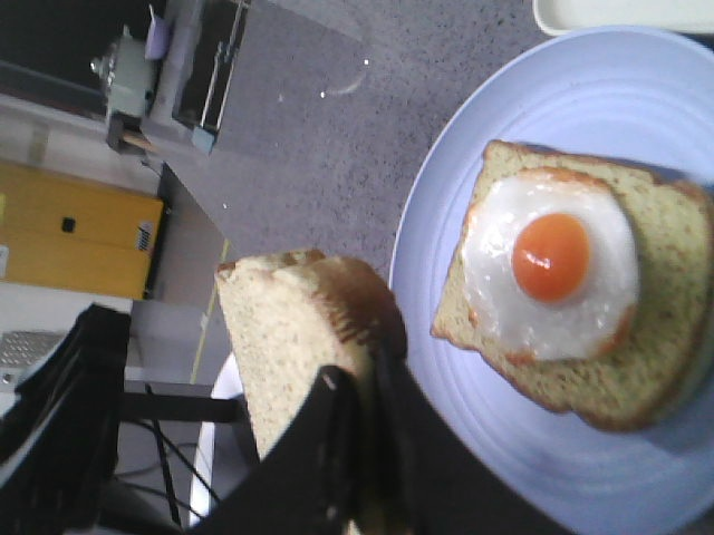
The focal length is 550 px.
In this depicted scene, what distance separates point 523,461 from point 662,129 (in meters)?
0.164

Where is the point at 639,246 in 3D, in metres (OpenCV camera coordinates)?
(0.108, -0.003, 0.209)

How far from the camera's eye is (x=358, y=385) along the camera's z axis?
3.98 inches

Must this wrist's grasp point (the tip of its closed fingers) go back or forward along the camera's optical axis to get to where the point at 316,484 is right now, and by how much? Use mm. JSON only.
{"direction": "back", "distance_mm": 45}

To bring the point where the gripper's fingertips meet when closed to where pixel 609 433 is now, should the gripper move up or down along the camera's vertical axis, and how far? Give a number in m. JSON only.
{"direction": "down", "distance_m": 0.036}

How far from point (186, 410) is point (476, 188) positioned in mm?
609

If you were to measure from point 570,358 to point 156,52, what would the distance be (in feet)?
5.747

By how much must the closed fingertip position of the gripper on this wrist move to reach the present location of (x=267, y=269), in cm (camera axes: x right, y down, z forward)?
(-2.4, -2.8, 1.7)

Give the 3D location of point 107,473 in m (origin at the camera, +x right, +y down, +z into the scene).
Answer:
(-0.130, 0.115, 0.292)

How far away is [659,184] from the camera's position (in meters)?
0.212

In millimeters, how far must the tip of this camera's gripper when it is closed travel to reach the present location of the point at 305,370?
16

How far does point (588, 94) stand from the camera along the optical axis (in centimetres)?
26.7

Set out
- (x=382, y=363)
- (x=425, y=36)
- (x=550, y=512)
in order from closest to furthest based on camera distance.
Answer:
1. (x=382, y=363)
2. (x=550, y=512)
3. (x=425, y=36)

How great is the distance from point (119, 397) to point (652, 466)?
0.836ft

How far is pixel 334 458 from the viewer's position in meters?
0.078

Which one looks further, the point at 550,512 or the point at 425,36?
the point at 425,36

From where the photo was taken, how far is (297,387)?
126mm

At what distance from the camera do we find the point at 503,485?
0.072m

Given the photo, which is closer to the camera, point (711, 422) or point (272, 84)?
point (711, 422)

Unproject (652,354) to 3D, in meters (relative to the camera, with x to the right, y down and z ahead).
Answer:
(0.107, 0.036, 0.198)

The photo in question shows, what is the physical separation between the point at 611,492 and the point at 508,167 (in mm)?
154

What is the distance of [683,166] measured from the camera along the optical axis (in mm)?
222

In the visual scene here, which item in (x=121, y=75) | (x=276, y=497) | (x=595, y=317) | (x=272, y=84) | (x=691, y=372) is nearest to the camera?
(x=276, y=497)

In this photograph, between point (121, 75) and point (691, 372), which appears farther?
point (121, 75)

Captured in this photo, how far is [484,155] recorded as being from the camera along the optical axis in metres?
0.302

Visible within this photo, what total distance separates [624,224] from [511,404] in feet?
0.379

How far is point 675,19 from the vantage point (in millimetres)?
245
